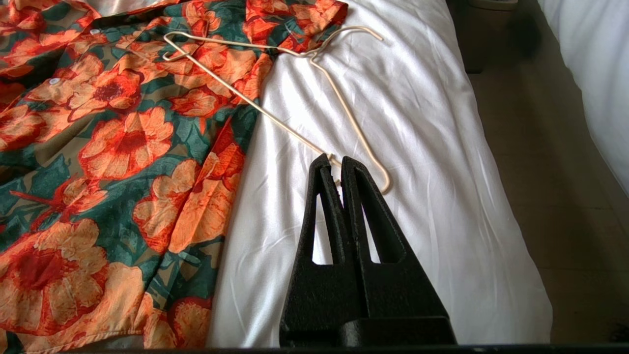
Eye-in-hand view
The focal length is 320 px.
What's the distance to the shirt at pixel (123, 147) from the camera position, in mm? That's 345mm.
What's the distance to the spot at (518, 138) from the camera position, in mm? That's 1172mm.
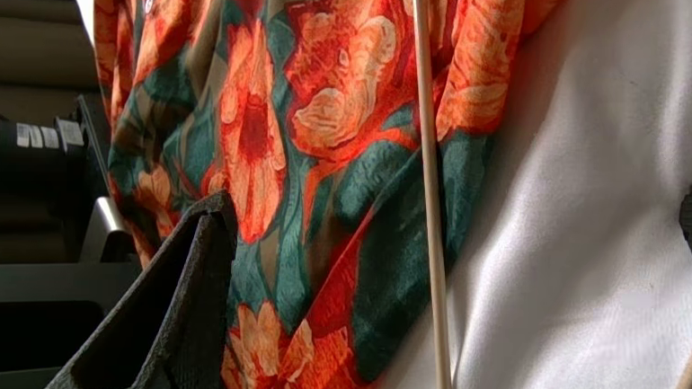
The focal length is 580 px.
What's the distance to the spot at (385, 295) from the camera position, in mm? That's 169mm.
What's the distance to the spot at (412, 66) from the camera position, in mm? That's 169mm.
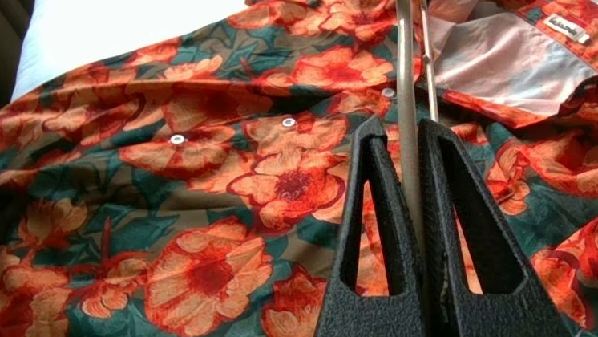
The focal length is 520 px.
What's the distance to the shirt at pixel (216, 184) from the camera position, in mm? That's 469mm.
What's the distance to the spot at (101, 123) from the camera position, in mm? That's 546mm.
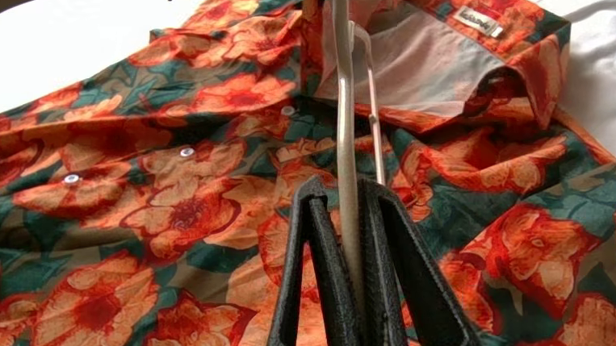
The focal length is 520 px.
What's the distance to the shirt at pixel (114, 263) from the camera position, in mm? That's 399mm.
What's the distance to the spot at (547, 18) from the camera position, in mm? That's 460mm.
